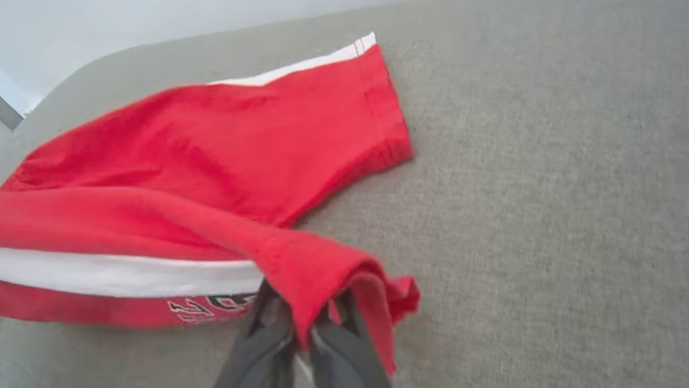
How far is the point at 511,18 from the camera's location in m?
0.299

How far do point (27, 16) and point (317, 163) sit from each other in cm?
84.1

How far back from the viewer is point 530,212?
8.06 inches

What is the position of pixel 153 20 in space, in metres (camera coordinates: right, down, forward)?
(-0.301, -0.274, 0.690)

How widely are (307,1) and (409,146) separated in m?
0.408

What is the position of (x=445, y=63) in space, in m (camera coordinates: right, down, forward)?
(0.064, -0.082, 0.287)

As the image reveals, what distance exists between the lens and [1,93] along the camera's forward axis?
99.5 cm

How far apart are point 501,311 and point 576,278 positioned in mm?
32

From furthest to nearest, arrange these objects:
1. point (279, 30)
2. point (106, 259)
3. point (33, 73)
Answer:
point (33, 73), point (279, 30), point (106, 259)

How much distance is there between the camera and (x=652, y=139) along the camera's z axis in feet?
0.688

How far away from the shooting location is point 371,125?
10.26 inches

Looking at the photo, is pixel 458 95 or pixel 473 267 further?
pixel 458 95

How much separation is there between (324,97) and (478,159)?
0.376 ft

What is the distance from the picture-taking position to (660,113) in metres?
0.217

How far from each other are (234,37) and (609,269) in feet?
1.149

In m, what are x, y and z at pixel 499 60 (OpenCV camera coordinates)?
(0.093, -0.080, 0.274)

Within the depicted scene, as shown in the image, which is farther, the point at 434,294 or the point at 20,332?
the point at 20,332

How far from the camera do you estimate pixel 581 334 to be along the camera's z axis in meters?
0.170

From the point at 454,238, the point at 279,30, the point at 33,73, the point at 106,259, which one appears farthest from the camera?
the point at 33,73

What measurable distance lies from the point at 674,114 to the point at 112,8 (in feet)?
2.504

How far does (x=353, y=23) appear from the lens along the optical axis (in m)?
0.356

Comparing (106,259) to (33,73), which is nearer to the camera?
(106,259)

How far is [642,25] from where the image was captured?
260 millimetres
